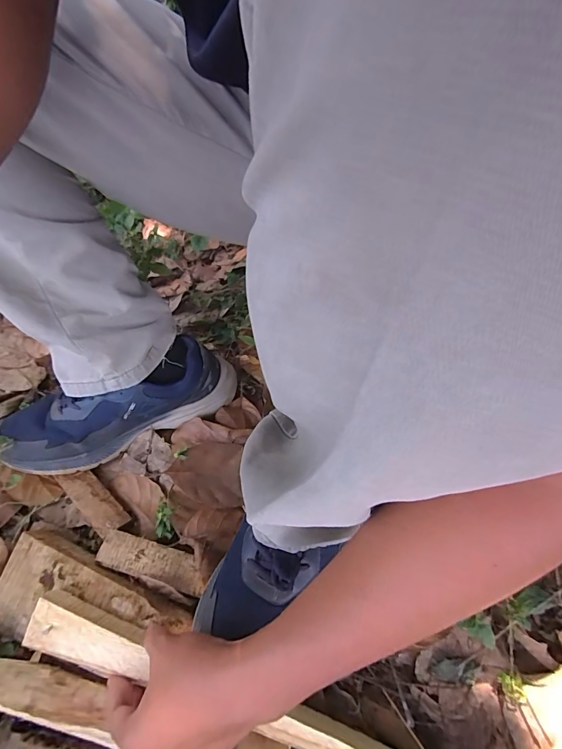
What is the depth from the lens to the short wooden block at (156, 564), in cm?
40.6
